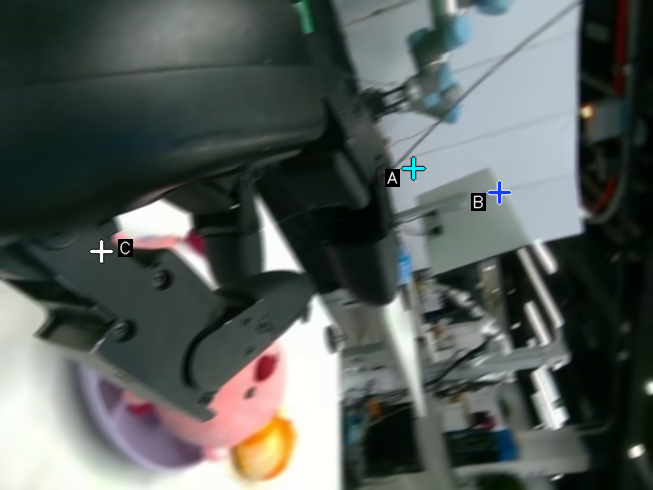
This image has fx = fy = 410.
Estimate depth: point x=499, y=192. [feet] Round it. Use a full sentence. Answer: Looking through the camera, point x=499, y=192 is about 5 feet away.
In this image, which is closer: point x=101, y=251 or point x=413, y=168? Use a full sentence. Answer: Comparing point x=101, y=251 with point x=413, y=168, the nearer to the camera is point x=101, y=251.
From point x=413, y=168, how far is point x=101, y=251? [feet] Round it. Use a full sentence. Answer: The direct distance between point x=413, y=168 and point x=101, y=251 works out to 7 feet.
